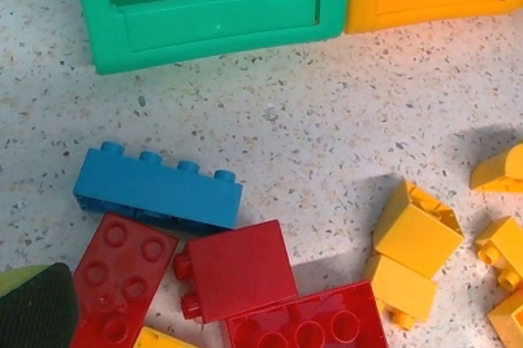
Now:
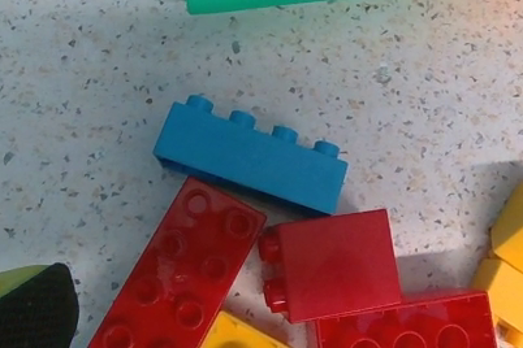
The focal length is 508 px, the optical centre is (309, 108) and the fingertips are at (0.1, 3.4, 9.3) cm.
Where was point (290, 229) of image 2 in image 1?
[198, 244]
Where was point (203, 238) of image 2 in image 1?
[123, 263]
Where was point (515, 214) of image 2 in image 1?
[389, 217]
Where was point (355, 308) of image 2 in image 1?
[259, 305]
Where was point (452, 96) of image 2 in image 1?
[330, 126]
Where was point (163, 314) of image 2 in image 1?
[90, 334]
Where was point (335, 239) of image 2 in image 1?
[237, 248]
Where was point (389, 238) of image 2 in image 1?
[283, 243]
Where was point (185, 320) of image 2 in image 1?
[111, 336]
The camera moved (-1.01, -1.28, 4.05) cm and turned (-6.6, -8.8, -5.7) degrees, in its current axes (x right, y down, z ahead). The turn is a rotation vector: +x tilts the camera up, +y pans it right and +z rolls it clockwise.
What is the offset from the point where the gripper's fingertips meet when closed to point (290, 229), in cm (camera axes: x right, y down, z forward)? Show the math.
Same point in image 1: (198, 244)
Lens distortion: small
Corrected for the turn = (198, 244) rotated by (6.6, 8.8, 5.7) degrees = (270, 173)
Disparity in y = 173 - 229 = -56 px
Pixels from centre = 173 - 108 = 65 px
Depth = (focal length · move down - pixels from centre · move ahead) / disparity = (508 · (-1.28) - 65 · 4.05) / (-56) = (-650.24 - 263.25) / (-56) = -913.49 / (-56) = 16.3 cm
Right of the camera = (x - centre x) · depth / focal length = (290 - 309) · 16.3 / 508 = -0.6 cm
Down from the camera = (y - centre y) · depth / focal length = (229 - 108) · 16.3 / 508 = 3.9 cm
Offset = (right, down, depth) - fingertips = (-0.6, 3.9, 16.3) - (0.1, 3.4, 9.3) = (-0.7, 0.5, 7.0) cm
Between the fingers? no
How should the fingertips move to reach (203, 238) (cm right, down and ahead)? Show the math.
Same point in image 1: (123, 263)
Lens distortion: small
Corrected for the turn = (123, 263) rotated by (6.6, 8.8, 5.7) degrees = (200, 182)
Disparity in y = 182 - 238 = -56 px
Pixels from centre = 182 - 108 = 74 px
Depth = (focal length · move down - pixels from centre · move ahead) / disparity = (508 · (-1.28) - 74 · 4.05) / (-56) = (-650.24 - 299.7) / (-56) = -949.94 / (-56) = 17.0 cm
Right of the camera = (x - centre x) · depth / focal length = (203 - 309) · 17.0 / 508 = -3.5 cm
Down from the camera = (y - centre y) · depth / focal length = (238 - 108) · 17.0 / 508 = 4.4 cm
Offset = (right, down, depth) - fingertips = (-3.5, 4.4, 17.0) - (0.1, 3.4, 9.3) = (-3.6, 1.0, 7.7) cm
Between the fingers? no
